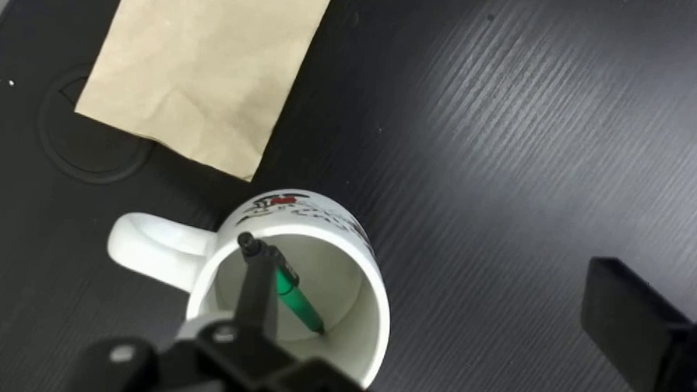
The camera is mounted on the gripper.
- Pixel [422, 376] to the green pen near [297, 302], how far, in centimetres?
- Around 12.6 centimetres
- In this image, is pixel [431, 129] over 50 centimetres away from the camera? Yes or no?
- No
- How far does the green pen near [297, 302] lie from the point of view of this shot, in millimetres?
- Around 282 millimetres
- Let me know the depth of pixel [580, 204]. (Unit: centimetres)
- Around 36.1 centimetres
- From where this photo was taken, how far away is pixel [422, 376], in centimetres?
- Around 36.4 centimetres
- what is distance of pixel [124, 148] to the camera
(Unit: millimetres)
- Around 329 millimetres
